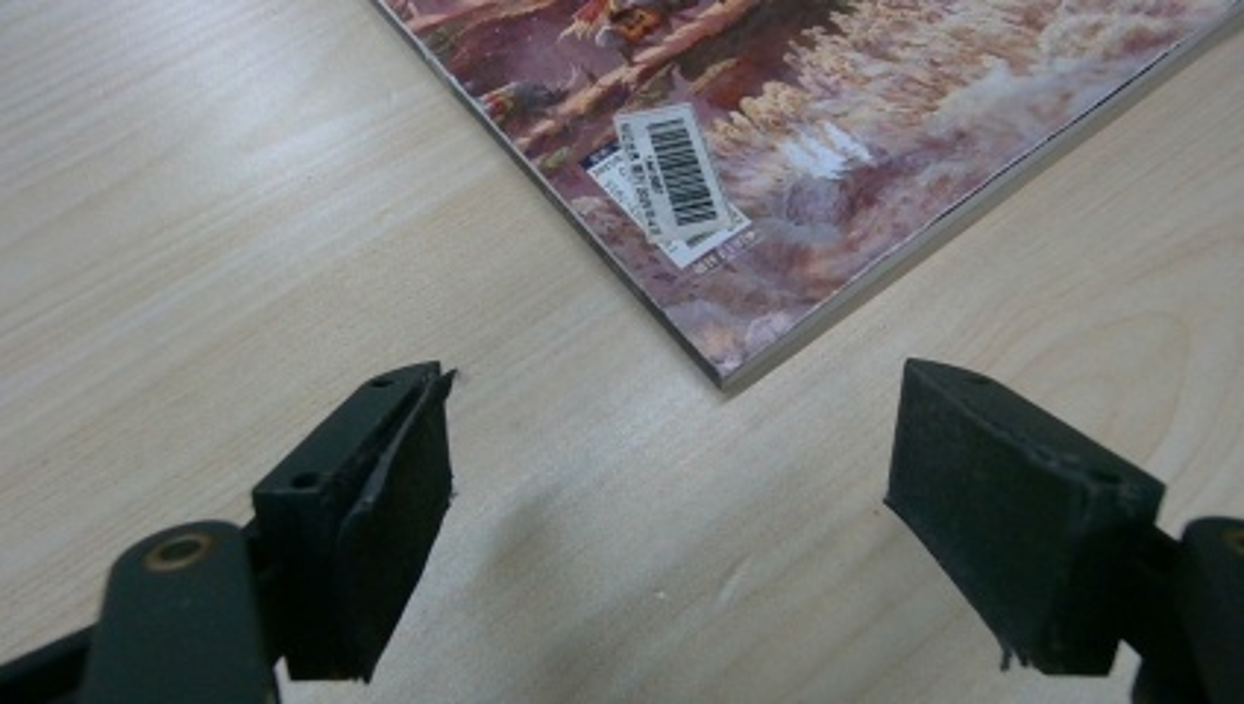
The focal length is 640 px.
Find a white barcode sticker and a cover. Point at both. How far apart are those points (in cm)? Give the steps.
White barcode sticker: pixel (685, 212), depth ≈ 14.2 cm
Cover: pixel (869, 112), depth ≈ 15.1 cm
Offset across the image ≈ 5.2 cm
Depth offset = 15.1 − 14.2 = 0.9 cm
Total distance = √(offset across the image² + depth offset²) = √(5.2² + 0.9²) = 5.3 cm
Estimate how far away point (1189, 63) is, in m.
0.158
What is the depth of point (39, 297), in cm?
15.2
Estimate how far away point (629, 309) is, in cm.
14.0
